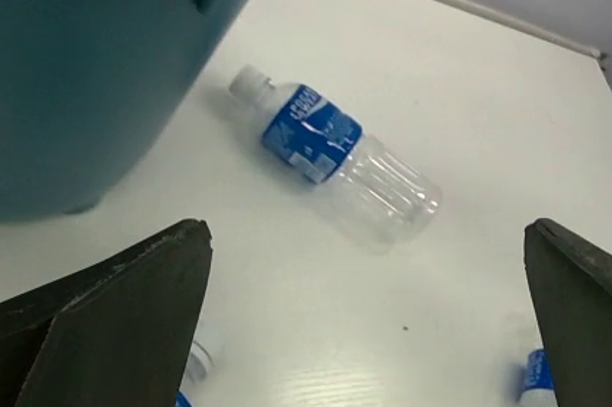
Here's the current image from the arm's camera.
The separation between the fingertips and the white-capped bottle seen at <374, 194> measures 396 mm.
